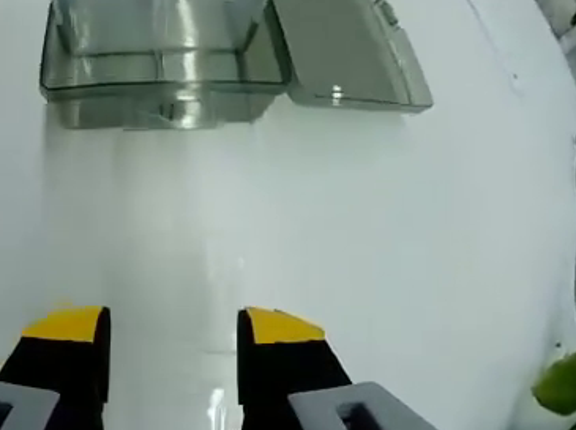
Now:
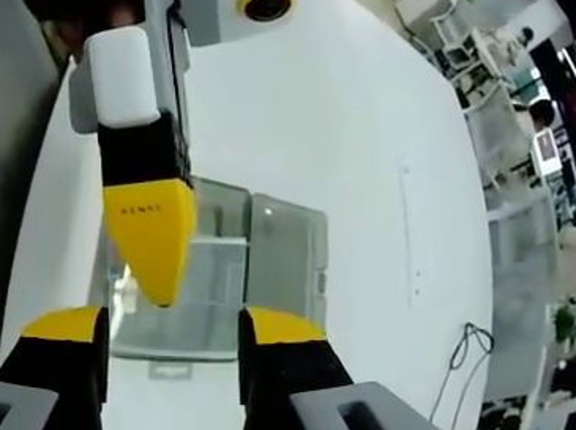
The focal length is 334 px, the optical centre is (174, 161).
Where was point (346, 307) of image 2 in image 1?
[442, 76]
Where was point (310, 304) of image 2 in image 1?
[388, 47]
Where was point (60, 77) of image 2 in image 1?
out of view
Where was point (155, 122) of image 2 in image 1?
moved
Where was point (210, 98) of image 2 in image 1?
out of view
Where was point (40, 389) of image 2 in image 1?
on the gripper
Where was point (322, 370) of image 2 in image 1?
on the gripper
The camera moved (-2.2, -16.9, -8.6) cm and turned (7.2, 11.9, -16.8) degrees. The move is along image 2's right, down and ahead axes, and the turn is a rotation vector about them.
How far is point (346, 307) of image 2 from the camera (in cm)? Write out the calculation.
Match in image 1: (442, 76)
Lens distortion: too large to triangulate
Depth ≈ 36.0 cm
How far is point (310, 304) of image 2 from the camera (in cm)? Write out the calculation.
Match in image 1: (388, 47)
Lens distortion: too large to triangulate
Depth ≈ 31.6 cm
